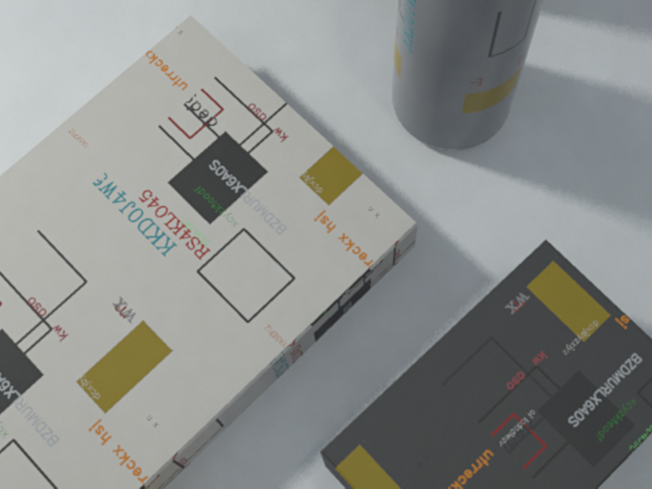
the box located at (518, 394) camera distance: 36.1 cm
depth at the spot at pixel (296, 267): 40.1 cm
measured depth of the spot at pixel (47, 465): 38.0 cm
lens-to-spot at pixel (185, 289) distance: 40.0 cm
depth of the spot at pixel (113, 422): 38.4 cm
